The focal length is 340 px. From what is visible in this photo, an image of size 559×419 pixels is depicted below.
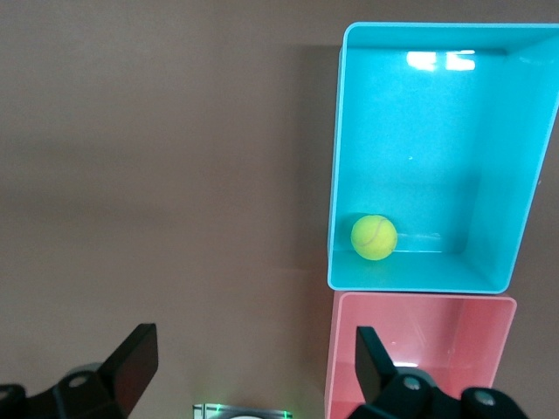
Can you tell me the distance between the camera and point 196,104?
1.551ft

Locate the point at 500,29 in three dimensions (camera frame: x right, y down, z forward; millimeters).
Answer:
(224, -186, 343)

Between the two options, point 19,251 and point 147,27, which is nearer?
point 147,27

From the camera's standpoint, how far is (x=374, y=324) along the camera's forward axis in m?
0.586

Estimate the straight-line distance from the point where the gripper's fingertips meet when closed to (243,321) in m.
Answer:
0.451

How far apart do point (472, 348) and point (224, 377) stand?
17.24 inches

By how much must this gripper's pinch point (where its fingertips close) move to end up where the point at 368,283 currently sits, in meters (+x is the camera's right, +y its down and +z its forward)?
(0.129, 0.040, 0.299)

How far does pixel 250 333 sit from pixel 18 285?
407 millimetres

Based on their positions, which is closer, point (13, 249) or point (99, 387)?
point (99, 387)

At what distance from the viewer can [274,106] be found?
47.2 centimetres

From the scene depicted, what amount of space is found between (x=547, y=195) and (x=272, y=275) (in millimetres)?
440

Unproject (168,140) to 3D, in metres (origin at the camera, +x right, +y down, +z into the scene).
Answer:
(-0.165, -0.103, 0.490)

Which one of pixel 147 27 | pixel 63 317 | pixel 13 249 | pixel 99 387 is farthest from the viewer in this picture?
pixel 63 317

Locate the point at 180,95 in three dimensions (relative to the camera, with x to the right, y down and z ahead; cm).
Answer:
(-14.1, -16.1, 46.9)

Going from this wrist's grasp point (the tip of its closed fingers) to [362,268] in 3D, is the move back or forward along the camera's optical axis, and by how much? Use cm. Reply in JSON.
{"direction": "forward", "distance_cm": 33.4}

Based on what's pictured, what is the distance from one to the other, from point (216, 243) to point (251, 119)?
203 millimetres

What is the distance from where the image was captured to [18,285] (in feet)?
1.888

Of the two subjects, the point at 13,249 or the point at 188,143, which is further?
the point at 13,249

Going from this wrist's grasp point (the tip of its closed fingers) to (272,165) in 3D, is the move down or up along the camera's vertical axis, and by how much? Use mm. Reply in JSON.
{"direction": "up", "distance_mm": 127}

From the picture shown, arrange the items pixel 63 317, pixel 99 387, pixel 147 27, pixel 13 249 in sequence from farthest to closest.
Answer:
pixel 63 317 > pixel 13 249 > pixel 147 27 > pixel 99 387

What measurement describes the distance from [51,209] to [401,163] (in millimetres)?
544

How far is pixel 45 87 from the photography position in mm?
470

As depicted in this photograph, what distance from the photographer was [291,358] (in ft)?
2.015

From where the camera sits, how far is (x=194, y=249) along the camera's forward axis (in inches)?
21.50

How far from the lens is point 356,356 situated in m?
0.146

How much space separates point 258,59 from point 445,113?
0.268 metres

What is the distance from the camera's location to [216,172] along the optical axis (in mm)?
504
